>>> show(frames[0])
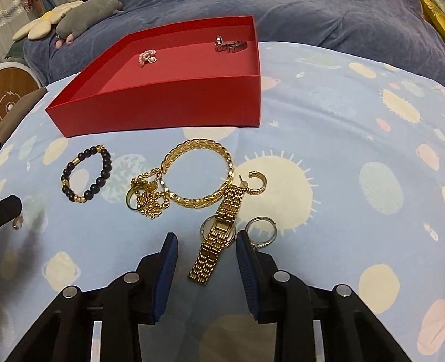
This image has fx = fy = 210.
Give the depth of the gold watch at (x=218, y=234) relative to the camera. 0.127 m
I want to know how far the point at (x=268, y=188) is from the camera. 0.145 m
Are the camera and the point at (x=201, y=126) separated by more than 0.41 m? no
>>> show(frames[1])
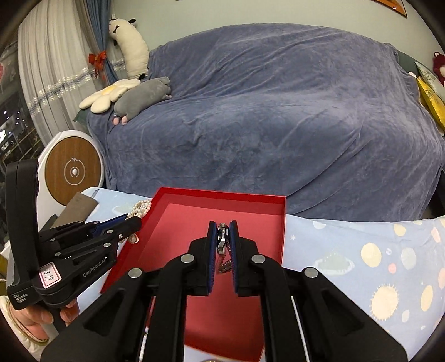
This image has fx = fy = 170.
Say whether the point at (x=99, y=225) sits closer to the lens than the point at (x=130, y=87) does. yes
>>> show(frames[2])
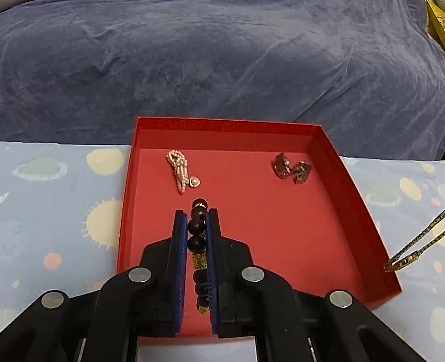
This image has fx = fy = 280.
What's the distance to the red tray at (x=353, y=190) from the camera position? 0.292 m
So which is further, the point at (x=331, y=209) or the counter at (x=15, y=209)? the point at (x=331, y=209)
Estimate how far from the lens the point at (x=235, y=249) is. 0.093 m
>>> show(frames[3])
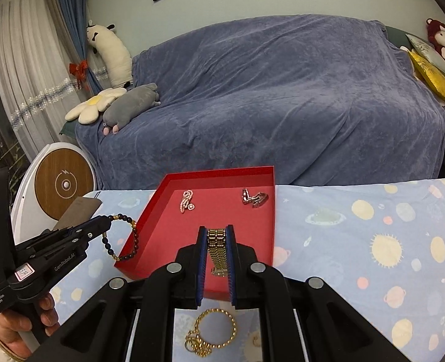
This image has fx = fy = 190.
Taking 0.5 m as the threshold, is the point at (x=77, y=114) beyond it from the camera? yes
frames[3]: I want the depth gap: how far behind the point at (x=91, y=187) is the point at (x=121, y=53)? 0.227 m
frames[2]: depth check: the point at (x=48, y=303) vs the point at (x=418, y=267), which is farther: the point at (x=418, y=267)
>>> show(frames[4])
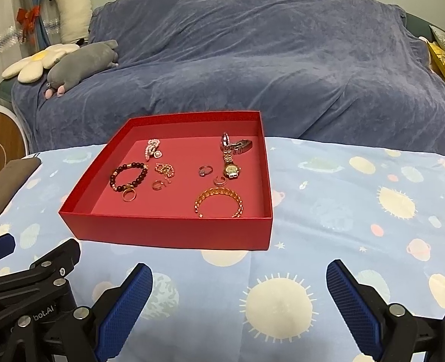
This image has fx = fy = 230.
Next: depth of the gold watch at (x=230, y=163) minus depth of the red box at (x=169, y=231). 0.116 m
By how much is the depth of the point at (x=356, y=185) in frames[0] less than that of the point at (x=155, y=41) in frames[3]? 1.095 m
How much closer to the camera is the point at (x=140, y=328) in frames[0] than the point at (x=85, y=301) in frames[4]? 0.090 m
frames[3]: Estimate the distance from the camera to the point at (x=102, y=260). 0.318 m
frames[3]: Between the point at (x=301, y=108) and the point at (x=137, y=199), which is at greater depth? the point at (x=301, y=108)
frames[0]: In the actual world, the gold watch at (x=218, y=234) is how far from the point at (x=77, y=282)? 0.110 m
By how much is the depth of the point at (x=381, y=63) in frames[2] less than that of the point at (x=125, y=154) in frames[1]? 0.140 m
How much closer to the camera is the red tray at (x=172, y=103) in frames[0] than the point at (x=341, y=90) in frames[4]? 0.546 m
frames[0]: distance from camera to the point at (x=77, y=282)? 0.113 m
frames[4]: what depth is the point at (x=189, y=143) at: 0.403 m
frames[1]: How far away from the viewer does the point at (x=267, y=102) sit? 0.686 m
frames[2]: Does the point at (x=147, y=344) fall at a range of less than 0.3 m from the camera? yes
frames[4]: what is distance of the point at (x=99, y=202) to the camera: 0.301 m
